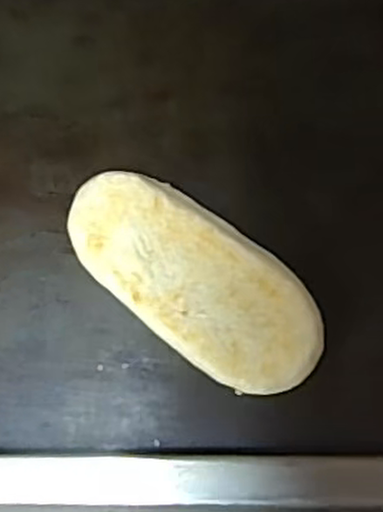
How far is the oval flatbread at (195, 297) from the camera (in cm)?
35.8
